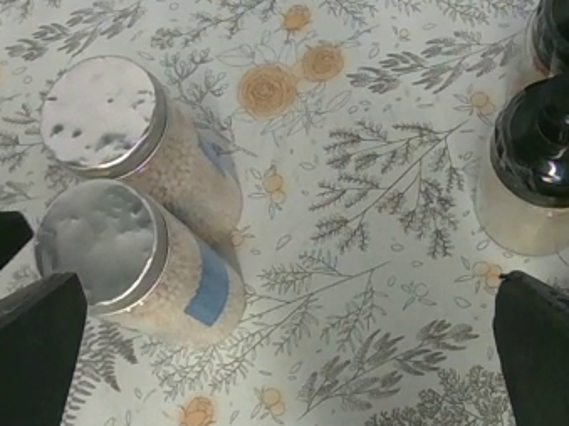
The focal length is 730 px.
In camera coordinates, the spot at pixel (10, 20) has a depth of 0.54 m.
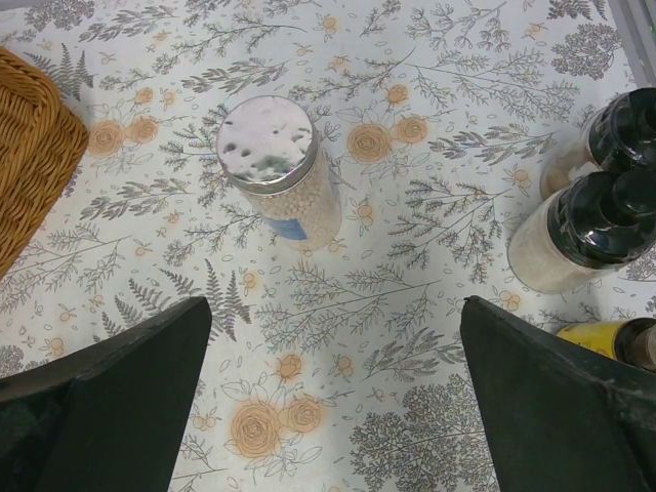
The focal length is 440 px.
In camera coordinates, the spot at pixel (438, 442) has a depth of 0.34 m.
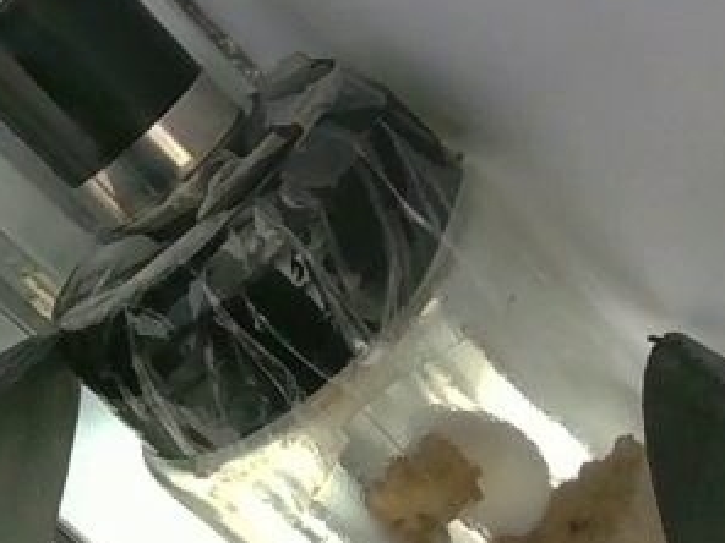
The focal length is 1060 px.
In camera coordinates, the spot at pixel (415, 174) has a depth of 0.13 m.
